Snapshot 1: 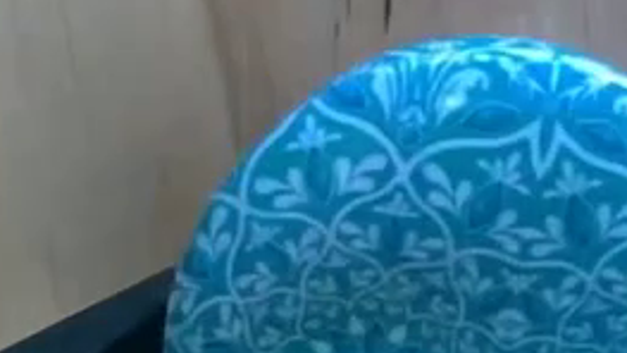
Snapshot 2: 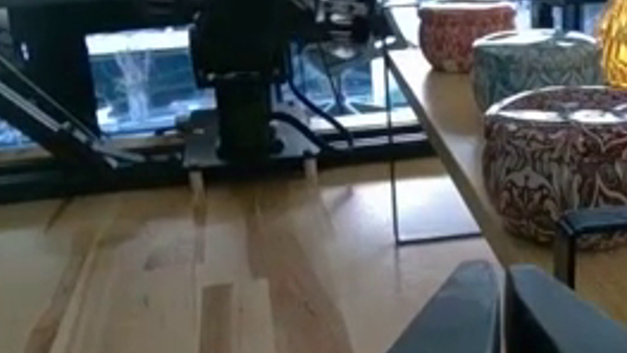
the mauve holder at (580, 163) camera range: 8.1 inches
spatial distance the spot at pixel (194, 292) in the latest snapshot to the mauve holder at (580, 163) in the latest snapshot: 15.2 inches
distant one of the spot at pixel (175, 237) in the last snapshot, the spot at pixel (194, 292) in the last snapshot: the spot at pixel (175, 237) in the last snapshot
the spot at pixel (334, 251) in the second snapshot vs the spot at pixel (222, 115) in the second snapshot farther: the spot at pixel (222, 115) in the second snapshot
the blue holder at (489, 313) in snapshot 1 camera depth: 2.8 inches
